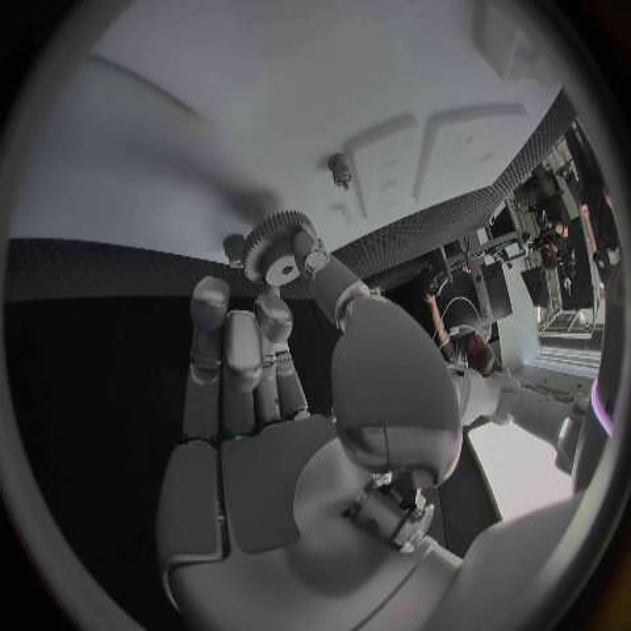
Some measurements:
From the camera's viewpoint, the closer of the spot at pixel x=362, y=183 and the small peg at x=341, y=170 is the small peg at x=341, y=170.
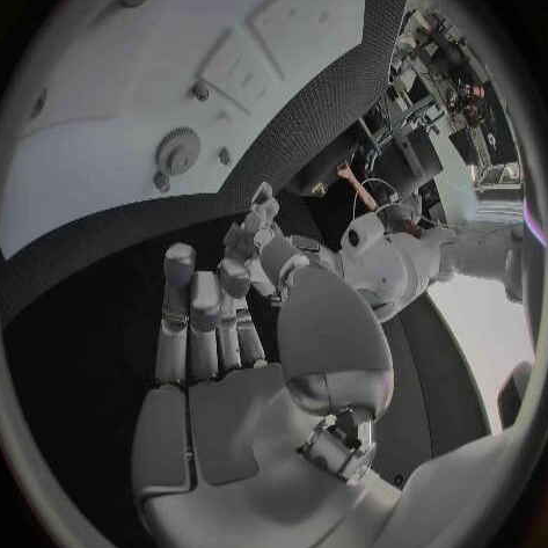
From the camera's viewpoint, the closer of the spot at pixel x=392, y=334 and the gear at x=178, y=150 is the gear at x=178, y=150.
